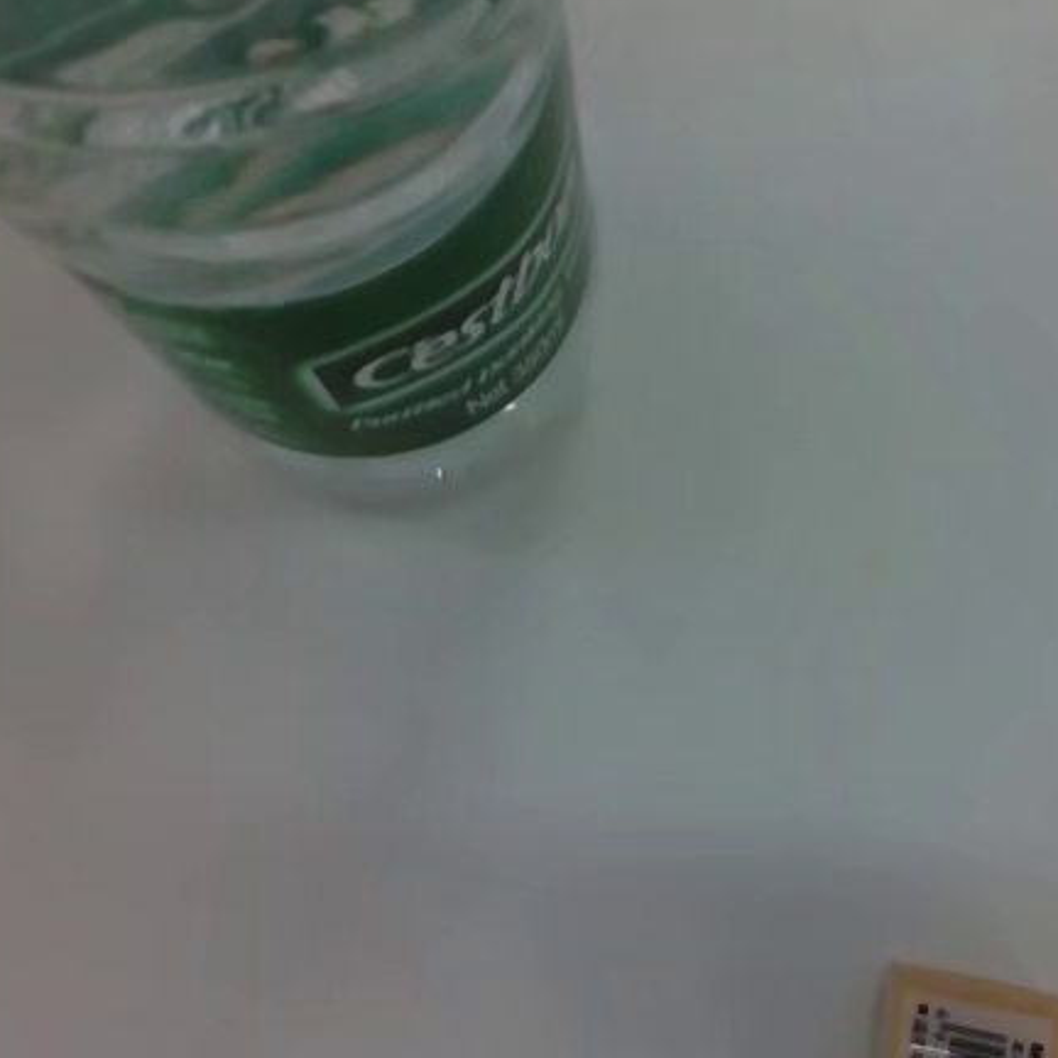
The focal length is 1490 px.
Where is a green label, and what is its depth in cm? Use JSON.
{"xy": [388, 366], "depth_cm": 16.1}
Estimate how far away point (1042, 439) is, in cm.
21.4
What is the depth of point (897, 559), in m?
0.210
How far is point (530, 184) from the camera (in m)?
0.151
